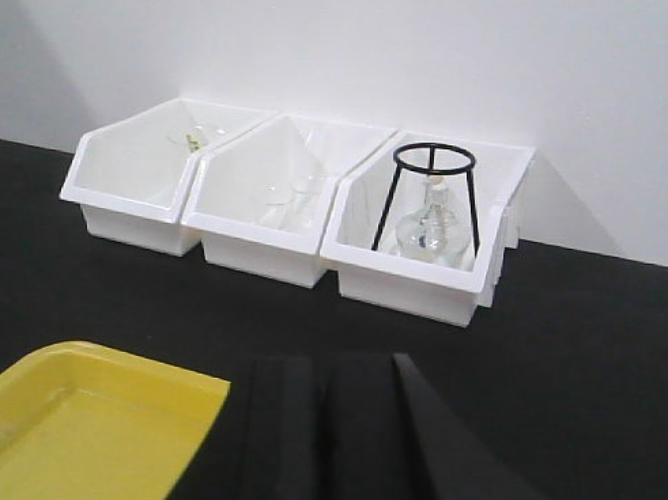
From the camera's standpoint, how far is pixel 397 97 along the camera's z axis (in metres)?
0.789

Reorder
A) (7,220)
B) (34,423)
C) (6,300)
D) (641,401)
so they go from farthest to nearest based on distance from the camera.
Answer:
(7,220), (6,300), (641,401), (34,423)

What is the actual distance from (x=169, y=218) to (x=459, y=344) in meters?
0.319

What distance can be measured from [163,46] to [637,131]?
590mm

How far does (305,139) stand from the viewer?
84.8cm

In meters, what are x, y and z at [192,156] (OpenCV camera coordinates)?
(-0.151, -0.099, 0.711)

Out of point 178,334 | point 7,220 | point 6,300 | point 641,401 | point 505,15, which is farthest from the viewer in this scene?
point 7,220

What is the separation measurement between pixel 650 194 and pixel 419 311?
29.3 cm

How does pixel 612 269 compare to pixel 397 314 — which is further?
pixel 612 269

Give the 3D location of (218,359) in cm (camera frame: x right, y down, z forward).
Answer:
(-10.0, 9.5, 58.3)

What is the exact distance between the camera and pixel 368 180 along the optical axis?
686mm

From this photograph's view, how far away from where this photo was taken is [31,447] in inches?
19.12

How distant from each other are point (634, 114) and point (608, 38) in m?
0.083

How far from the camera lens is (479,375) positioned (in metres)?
0.572

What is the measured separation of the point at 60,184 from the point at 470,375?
63.8 centimetres

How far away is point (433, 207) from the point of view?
0.688 metres

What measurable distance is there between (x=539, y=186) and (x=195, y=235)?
1.293ft

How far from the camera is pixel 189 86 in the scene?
35.34 inches

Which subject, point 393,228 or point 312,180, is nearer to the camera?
point 393,228

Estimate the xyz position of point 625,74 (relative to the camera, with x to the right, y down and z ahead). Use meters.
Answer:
(0.294, -0.179, 0.685)

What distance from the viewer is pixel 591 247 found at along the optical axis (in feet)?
2.549

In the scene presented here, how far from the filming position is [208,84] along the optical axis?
88.6cm
